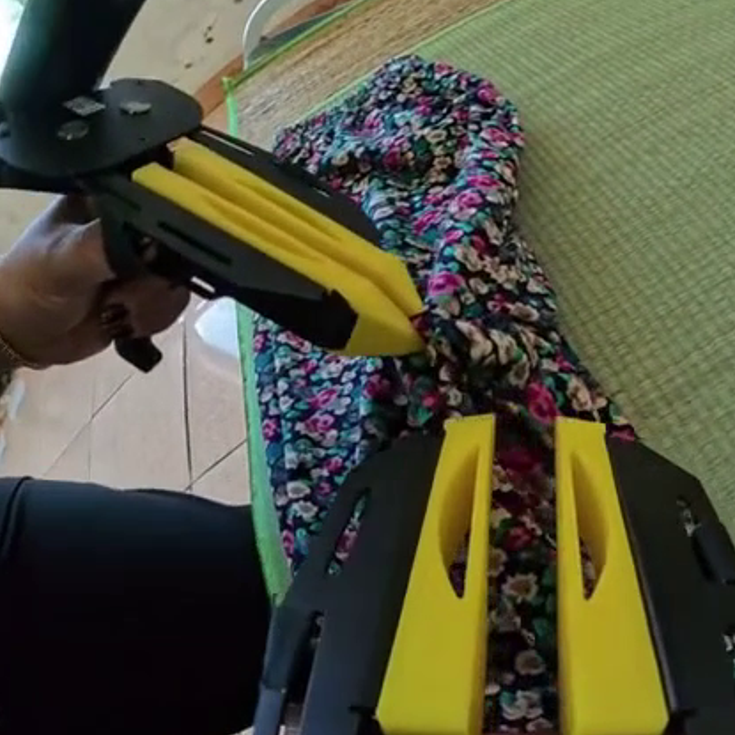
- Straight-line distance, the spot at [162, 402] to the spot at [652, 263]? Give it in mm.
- around 1229 mm
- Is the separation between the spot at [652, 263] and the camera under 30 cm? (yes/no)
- yes
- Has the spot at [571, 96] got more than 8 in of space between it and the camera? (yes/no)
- yes
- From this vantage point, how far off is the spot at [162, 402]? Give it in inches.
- around 48.7 in
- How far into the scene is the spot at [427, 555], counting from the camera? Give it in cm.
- around 7.9 cm
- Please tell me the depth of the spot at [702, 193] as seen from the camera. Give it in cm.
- around 19.5 cm
